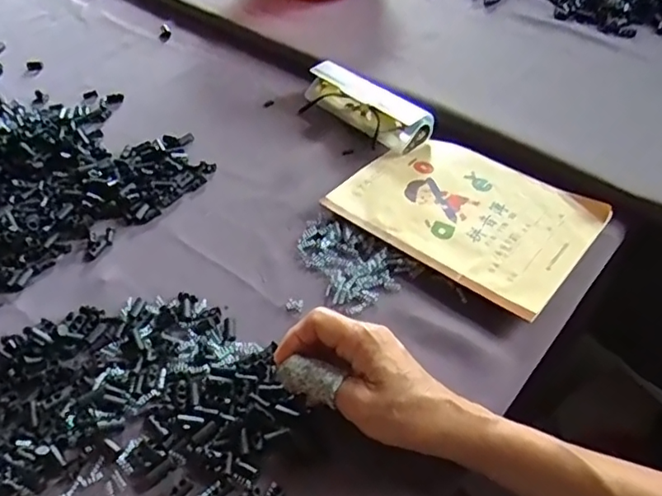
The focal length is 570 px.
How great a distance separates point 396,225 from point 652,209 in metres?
0.220

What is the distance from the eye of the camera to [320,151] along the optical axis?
0.583 meters

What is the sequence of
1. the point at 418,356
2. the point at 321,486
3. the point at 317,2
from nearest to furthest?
the point at 321,486, the point at 418,356, the point at 317,2

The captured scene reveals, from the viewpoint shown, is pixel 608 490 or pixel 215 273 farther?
pixel 215 273

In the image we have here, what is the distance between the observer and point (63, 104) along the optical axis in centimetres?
65.7

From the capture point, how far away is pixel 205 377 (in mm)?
405

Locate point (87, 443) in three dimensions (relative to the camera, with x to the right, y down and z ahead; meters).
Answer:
(-0.162, 0.131, 0.378)

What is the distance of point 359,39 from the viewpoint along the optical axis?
27.36 inches

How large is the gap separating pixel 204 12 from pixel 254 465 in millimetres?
636

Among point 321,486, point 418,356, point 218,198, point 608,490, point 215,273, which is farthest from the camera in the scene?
point 218,198

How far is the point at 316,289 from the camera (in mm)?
462

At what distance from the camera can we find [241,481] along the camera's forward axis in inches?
14.05

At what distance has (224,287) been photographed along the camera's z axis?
0.471 m

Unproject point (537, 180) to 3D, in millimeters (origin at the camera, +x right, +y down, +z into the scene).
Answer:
(190, -62, 519)

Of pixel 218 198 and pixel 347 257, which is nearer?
pixel 347 257

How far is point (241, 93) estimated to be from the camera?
0.660 metres

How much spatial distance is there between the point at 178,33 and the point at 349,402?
60.6 cm

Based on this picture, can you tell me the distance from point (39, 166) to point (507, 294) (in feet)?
1.519

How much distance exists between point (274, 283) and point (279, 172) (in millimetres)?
144

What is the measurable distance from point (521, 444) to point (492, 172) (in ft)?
0.908

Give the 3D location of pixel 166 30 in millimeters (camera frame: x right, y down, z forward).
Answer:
(-225, -296, 769)

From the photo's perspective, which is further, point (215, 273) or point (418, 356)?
point (215, 273)

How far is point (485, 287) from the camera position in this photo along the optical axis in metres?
0.442
